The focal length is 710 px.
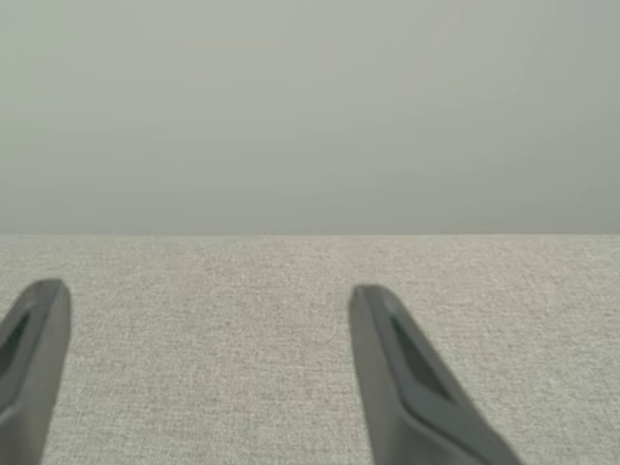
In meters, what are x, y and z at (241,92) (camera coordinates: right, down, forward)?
(-0.063, -0.129, 0.644)

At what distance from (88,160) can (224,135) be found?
140 mm

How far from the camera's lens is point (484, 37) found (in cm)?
62.4

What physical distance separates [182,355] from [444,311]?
0.140 meters

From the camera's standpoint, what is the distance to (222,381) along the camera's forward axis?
32.2cm

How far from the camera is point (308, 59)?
63.0 centimetres

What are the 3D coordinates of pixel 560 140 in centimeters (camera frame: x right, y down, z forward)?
(21.8, -8.2, 67.3)

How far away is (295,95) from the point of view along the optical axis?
64.6cm

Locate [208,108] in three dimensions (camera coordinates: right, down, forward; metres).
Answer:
(-0.095, -0.116, 0.650)

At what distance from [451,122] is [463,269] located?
0.263 meters

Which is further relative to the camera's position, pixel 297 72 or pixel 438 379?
pixel 297 72

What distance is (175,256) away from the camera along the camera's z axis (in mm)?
433

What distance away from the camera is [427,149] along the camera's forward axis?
2.211 ft

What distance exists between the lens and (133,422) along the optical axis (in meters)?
0.294

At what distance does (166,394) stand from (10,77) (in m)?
0.447

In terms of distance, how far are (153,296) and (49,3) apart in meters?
0.353

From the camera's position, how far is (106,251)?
1.435 feet

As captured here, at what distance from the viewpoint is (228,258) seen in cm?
43.6

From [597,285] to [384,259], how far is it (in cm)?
11.5
